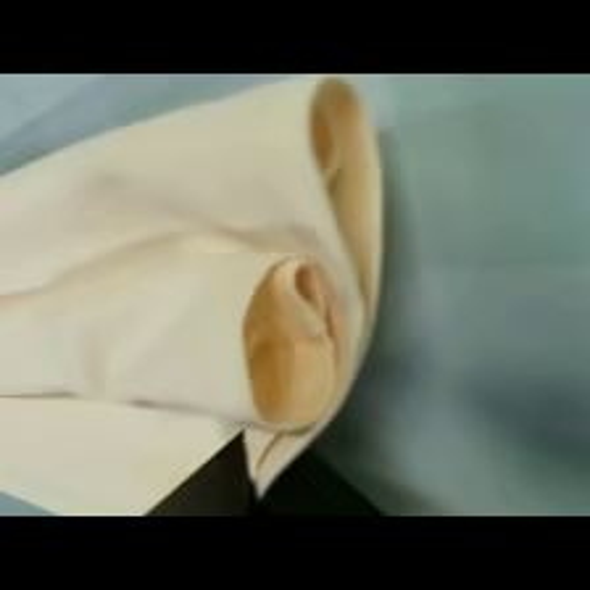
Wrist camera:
Compute the depth of the point at column 588, row 317 in camera coordinates.
Approximately 12.5 cm
So how far away from us is the point at column 588, row 314 in this picture?
Approximately 12.5 cm
